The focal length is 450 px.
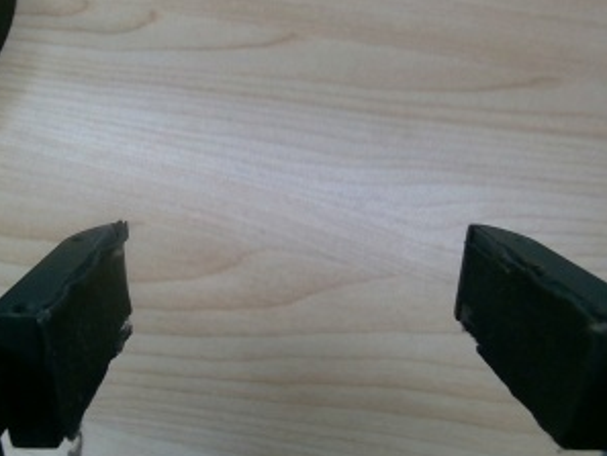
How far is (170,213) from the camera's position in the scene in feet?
0.614

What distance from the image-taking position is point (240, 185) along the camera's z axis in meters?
0.190

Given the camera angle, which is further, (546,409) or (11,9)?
(11,9)

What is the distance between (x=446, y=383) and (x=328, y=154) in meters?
0.105

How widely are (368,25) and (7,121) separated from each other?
0.556ft

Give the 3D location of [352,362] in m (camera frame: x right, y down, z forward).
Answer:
(0.019, 0.054, 0.183)

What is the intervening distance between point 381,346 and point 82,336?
134mm

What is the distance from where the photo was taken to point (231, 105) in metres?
0.194

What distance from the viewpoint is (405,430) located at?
0.181 metres

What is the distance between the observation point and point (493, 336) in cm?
8.8

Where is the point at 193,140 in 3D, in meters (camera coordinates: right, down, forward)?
(-0.049, -0.039, 0.191)

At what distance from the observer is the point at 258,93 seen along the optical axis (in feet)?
0.639

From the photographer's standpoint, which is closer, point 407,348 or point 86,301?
point 86,301

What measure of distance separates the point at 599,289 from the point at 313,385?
0.422ft

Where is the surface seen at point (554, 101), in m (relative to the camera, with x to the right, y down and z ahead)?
(0.106, -0.054, 0.199)

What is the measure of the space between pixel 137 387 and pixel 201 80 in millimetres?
135

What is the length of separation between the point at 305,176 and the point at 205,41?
77mm

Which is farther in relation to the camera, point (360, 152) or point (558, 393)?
point (360, 152)

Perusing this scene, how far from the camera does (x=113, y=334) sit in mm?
86

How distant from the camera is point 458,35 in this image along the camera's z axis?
20.1 centimetres

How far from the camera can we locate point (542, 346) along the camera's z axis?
76mm
